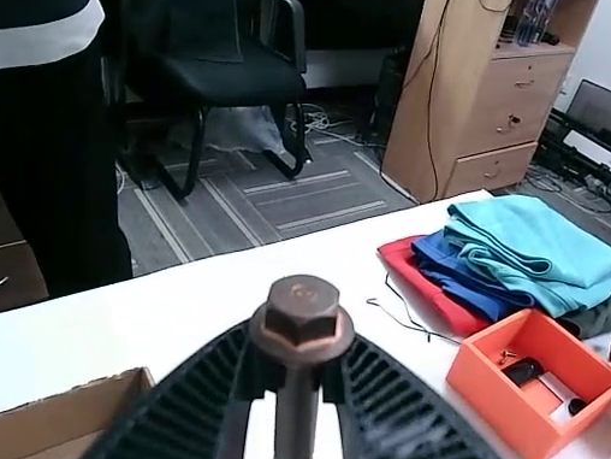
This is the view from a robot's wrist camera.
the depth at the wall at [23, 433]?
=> It's 0.380 meters away.
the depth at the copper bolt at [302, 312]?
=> It's 0.110 meters away.
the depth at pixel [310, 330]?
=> It's 0.111 meters away.
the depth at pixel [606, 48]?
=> It's 2.839 meters away.
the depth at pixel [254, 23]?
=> It's 2.413 meters away.
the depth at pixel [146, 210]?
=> It's 2.054 meters away.
